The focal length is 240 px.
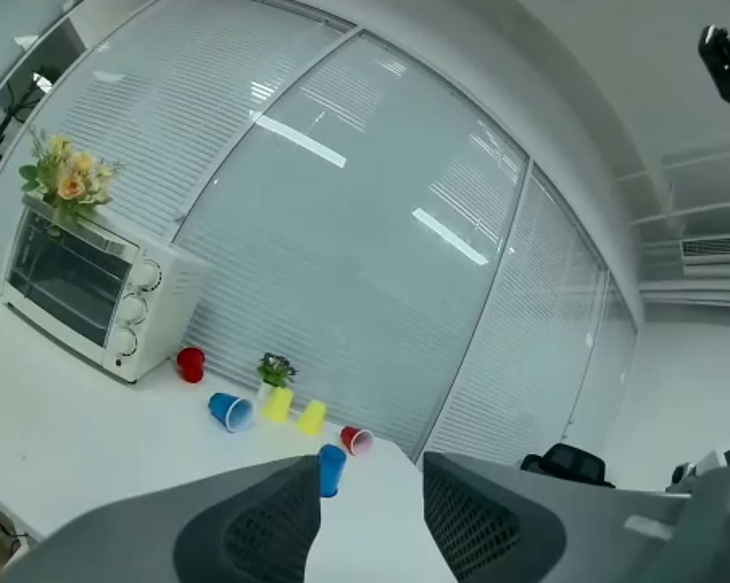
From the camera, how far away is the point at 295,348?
719mm

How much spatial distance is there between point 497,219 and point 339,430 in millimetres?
1068

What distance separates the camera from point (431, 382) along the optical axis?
847 millimetres

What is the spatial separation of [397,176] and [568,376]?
4.802 feet

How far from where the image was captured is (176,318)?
46.0 cm

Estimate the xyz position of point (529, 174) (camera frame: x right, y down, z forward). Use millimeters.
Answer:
(846, -649, 1102)

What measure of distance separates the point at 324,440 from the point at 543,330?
119.4 centimetres

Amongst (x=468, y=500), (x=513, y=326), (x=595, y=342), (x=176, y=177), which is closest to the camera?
(x=468, y=500)

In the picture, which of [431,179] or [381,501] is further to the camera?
[431,179]

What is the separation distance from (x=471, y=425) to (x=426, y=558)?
777 millimetres

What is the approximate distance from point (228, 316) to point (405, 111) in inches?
40.09

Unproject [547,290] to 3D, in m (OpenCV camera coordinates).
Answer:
(0.965, -0.037, 1.114)

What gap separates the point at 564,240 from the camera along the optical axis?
1.214m

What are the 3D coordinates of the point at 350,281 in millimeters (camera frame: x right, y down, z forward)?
(-47, -35, 790)

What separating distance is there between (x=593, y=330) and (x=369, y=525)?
1871mm

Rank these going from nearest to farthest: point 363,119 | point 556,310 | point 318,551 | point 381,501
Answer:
1. point 318,551
2. point 381,501
3. point 363,119
4. point 556,310

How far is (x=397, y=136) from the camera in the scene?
0.889 meters

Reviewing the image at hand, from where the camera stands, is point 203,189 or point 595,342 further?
point 595,342

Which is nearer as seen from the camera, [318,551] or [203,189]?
[318,551]

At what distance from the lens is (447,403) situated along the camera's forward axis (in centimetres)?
82.9

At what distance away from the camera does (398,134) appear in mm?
892

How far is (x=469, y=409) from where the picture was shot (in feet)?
2.923

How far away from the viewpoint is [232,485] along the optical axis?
0.185 ft
